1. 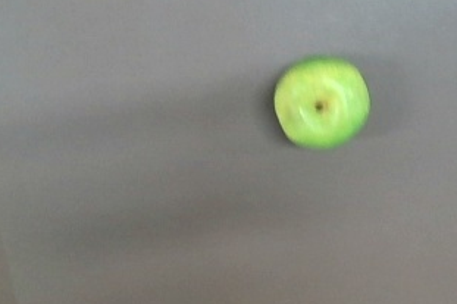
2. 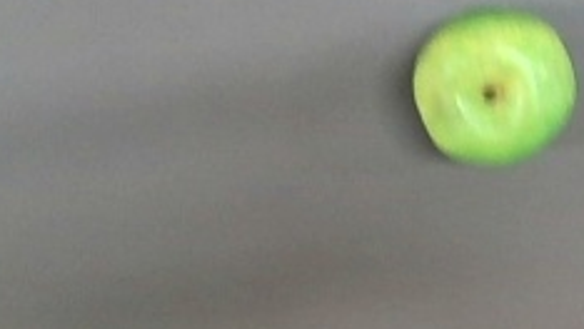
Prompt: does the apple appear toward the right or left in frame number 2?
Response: Right

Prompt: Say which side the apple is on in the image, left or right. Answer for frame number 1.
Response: Right

